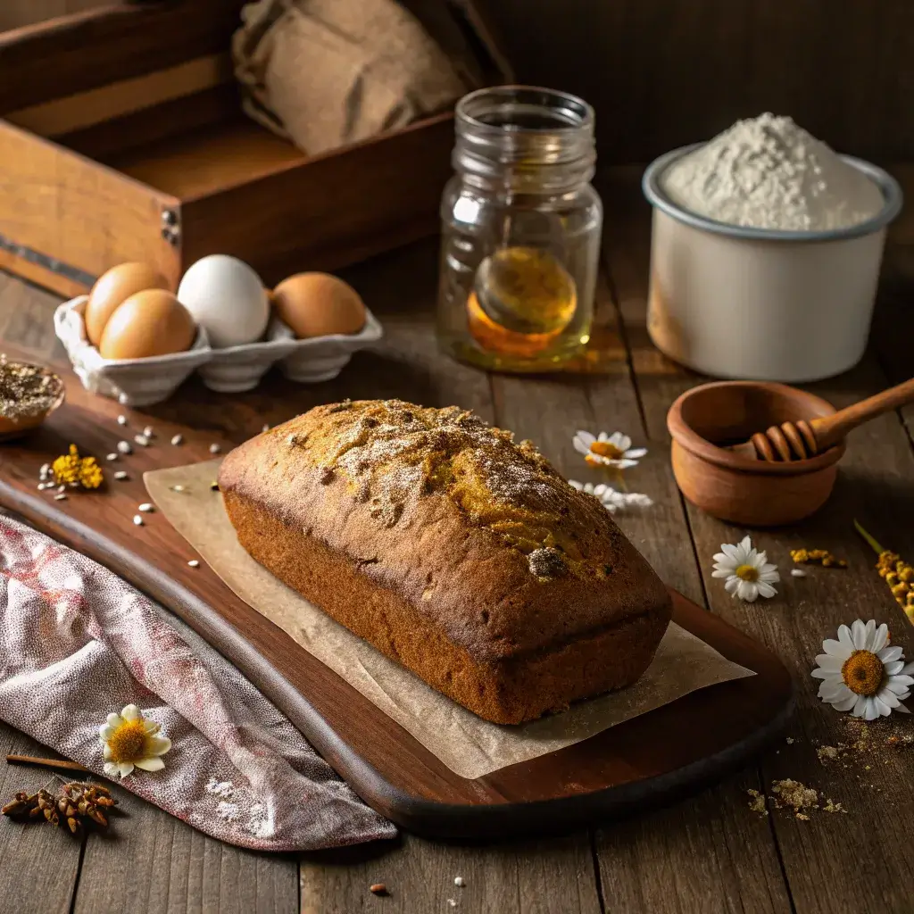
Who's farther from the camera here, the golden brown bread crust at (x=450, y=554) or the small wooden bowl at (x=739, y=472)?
The small wooden bowl
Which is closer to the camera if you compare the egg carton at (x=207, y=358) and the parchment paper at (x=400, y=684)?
The parchment paper
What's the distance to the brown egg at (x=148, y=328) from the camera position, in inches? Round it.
Approximately 41 in
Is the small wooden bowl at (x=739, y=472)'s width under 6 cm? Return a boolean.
False
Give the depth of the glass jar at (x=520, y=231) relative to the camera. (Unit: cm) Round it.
Approximately 113 cm
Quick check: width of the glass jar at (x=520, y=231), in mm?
Approximately 83 mm
